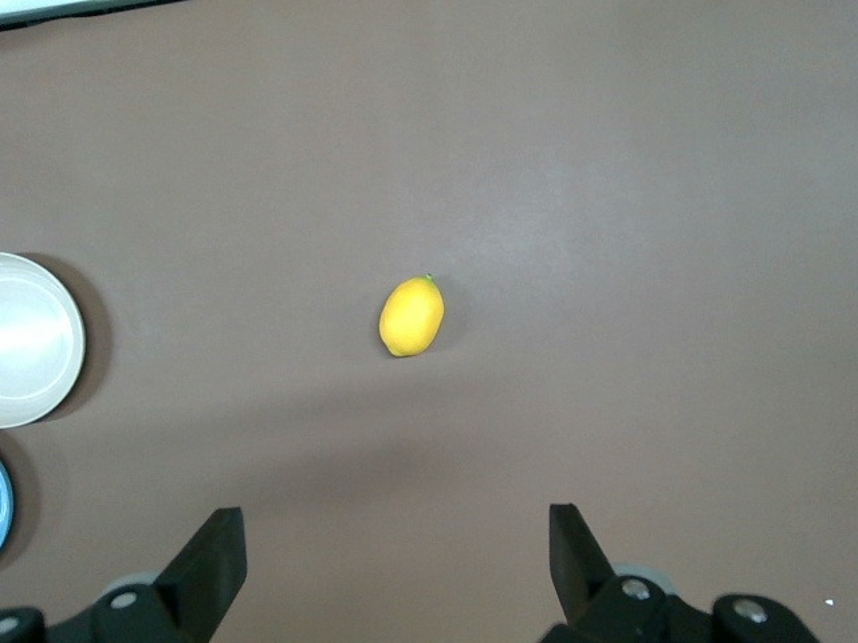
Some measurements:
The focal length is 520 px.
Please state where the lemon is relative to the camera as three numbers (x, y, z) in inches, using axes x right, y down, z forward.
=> (-0.8, -0.4, 20.8)
